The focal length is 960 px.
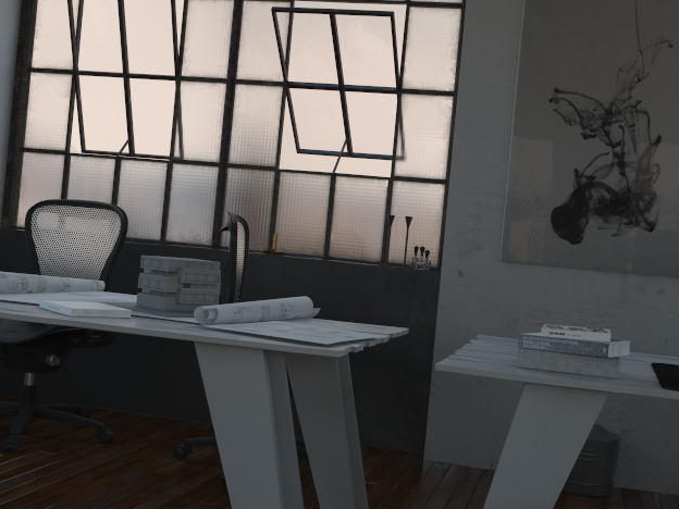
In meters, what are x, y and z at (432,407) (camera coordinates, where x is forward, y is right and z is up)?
(4.57, 0.44, -0.73)

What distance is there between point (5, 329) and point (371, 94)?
213 cm

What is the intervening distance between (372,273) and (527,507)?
240 cm

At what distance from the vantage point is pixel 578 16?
14.5 feet

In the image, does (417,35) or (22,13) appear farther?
(22,13)

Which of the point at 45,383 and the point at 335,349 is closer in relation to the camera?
the point at 335,349

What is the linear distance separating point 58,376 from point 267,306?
2317 millimetres

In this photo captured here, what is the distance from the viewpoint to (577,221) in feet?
14.4

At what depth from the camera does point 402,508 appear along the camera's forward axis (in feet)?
12.1

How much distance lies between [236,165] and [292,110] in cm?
43

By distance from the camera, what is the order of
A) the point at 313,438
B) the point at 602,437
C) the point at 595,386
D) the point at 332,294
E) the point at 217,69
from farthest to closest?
the point at 217,69 > the point at 332,294 > the point at 602,437 > the point at 313,438 > the point at 595,386

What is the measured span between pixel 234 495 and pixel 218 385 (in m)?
0.31

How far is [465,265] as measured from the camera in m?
4.54

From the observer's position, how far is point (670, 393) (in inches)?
93.0

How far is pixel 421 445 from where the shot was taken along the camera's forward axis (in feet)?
15.5

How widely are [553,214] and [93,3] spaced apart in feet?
8.92

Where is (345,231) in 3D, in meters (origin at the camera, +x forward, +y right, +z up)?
(5.02, 0.03, 0.12)

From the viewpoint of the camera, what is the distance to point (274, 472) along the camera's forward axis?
8.74 ft

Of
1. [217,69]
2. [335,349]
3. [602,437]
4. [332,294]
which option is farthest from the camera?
[217,69]

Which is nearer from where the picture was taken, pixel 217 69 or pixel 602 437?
pixel 602 437

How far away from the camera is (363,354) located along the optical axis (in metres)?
4.82

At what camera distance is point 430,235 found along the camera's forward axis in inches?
193

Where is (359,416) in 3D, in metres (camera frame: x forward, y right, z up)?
(4.82, 0.10, -0.81)
